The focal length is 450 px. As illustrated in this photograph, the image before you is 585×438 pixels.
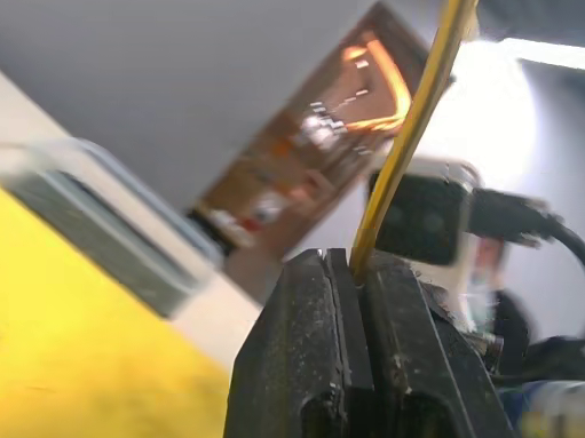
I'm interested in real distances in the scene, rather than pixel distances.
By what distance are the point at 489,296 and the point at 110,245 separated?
326 millimetres

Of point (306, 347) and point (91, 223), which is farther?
point (91, 223)

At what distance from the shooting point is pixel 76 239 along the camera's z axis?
408 millimetres

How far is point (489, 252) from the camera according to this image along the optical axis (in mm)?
192

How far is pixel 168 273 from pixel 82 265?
7.3cm

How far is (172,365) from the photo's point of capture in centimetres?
37.1

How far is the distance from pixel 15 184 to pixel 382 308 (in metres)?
0.424

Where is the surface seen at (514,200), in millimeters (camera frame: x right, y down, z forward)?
(89, -7, 176)

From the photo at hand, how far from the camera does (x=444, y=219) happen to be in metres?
0.182

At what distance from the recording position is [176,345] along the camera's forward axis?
0.401 metres

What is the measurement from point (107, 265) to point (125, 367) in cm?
11.9

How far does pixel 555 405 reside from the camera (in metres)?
0.281

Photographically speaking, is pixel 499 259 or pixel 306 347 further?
pixel 499 259

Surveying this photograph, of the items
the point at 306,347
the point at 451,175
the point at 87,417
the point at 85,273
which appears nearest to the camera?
the point at 306,347

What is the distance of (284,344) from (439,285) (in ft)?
0.469

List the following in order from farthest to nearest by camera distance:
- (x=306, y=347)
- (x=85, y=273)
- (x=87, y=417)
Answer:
1. (x=85, y=273)
2. (x=87, y=417)
3. (x=306, y=347)

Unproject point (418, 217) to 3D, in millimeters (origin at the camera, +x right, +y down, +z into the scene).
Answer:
(54, 0, 190)

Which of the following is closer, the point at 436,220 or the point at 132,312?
the point at 436,220

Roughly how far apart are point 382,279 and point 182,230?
0.479 meters

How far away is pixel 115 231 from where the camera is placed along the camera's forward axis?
0.404 m

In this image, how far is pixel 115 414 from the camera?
28.6 cm

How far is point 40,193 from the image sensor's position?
39.7cm

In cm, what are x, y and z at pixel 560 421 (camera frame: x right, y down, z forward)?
(16.8, 12.7, 27.2)
